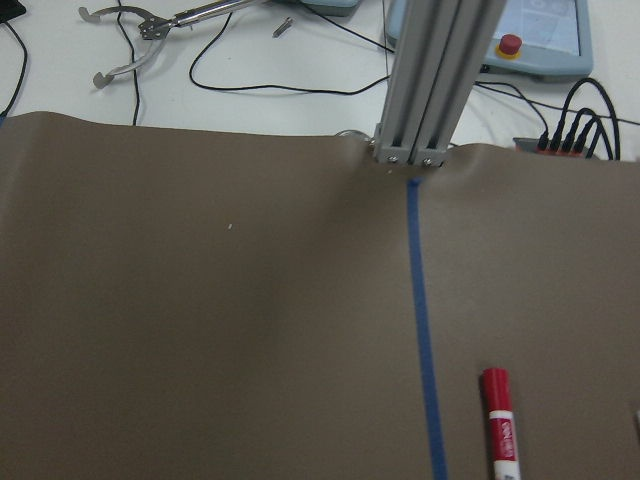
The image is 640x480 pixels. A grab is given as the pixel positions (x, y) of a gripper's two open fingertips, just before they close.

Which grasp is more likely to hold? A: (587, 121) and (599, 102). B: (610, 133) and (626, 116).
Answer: A

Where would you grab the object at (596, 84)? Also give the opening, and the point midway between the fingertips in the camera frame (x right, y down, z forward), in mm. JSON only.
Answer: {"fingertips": [[577, 113], [592, 95]], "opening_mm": 41, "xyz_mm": [316, -164, 551]}

